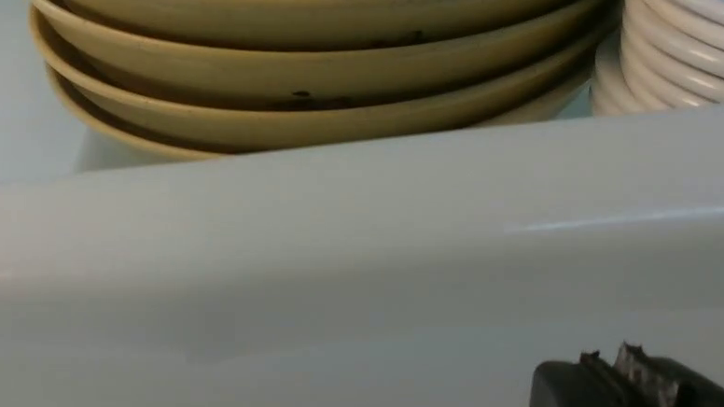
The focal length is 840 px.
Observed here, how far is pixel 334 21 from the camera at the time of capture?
0.720ft

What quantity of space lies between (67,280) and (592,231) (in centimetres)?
8.0

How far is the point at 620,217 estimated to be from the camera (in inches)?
5.01

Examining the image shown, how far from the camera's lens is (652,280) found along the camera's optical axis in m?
0.133

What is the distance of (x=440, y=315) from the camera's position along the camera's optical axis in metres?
0.135

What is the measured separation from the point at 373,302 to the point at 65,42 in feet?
0.579

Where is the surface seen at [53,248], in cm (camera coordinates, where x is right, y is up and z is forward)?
(-5.0, -0.7, 13.2)

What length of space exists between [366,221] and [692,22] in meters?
0.115

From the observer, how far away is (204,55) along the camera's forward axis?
0.740 feet

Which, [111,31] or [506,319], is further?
[111,31]

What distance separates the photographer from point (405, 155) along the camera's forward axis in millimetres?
142

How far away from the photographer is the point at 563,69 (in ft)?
0.848

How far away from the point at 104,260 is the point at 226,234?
2.0cm

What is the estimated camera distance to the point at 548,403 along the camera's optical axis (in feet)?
0.359

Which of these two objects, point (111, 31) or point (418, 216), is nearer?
point (418, 216)

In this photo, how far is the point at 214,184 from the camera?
0.462ft

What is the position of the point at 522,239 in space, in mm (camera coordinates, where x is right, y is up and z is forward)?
(23, -5, 127)

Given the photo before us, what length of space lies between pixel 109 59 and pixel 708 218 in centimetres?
17.8

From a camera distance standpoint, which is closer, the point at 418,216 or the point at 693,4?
the point at 418,216

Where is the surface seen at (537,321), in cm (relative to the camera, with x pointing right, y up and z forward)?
(2.8, -1.9, 13.8)

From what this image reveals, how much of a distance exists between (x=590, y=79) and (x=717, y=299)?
0.459 ft
